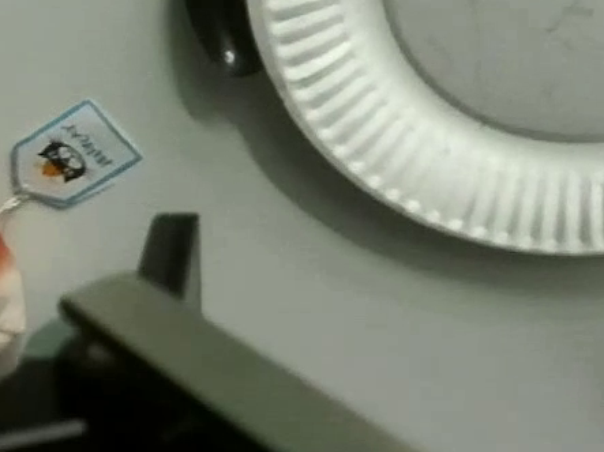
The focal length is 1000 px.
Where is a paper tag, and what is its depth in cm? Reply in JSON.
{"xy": [75, 155], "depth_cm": 39.1}
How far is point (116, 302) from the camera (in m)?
0.120
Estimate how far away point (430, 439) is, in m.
0.458
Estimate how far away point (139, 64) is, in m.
0.368
